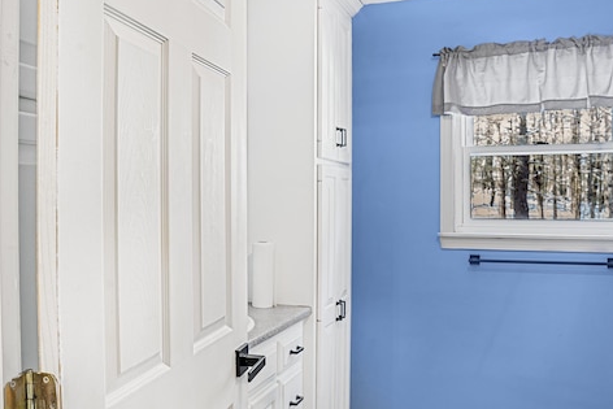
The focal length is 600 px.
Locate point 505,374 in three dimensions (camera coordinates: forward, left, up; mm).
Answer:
(3100, -1008, -865)

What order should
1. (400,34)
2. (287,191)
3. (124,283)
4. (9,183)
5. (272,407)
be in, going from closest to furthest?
(9,183) → (124,283) → (272,407) → (287,191) → (400,34)

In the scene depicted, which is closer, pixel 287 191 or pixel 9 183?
pixel 9 183

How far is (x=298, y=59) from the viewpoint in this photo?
2749mm

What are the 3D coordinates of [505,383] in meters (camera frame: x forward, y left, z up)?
(3.10, -1.01, -0.91)

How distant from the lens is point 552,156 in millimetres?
3107

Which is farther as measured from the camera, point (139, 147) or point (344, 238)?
point (344, 238)

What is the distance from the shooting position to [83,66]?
2.82 ft

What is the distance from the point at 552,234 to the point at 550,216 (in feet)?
0.31

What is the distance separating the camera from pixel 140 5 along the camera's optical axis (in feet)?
3.37

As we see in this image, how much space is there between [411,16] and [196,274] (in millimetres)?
2407

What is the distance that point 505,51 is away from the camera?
10.0 feet

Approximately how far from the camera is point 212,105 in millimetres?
1351

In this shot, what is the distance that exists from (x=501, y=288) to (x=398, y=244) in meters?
0.56

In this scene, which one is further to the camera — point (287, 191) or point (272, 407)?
point (287, 191)

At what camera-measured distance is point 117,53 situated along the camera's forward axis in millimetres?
960

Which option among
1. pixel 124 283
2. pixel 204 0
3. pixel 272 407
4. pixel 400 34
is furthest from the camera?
pixel 400 34

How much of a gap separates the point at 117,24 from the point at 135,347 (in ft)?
1.77

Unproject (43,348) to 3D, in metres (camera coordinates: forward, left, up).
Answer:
(0.80, 0.36, -0.20)

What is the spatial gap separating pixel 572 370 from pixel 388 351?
0.89 m

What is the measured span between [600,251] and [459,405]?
3.44 feet

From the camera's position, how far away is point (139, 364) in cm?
103

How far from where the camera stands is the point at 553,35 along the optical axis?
120 inches
